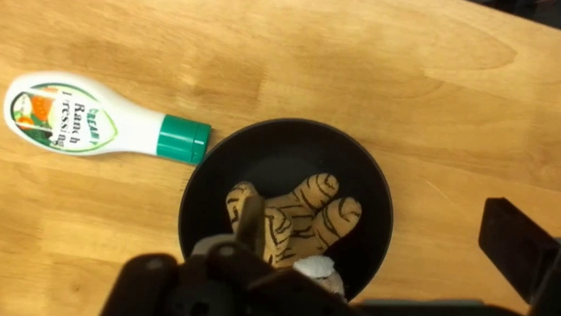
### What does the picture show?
A robot's gripper is over a dark round dish holding a striped soft toy, with a bottle of ranch dressing beside it on a wooden table.

### What is the distance between the camera and the toy at 302,223? In mm, please.
329 millimeters

### i need the depth for the bowl at 282,150
In mm, please.
361 millimeters

### What's the z-distance of the point at 340,23 from the camera? In mm, please.
354 millimeters

### What's the camera depth reading for the point at 159,46? In mm, please.
346 millimeters

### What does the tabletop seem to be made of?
Light-coloured wood

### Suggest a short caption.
Striped plush and ranch dressing on a table

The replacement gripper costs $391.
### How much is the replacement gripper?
$391

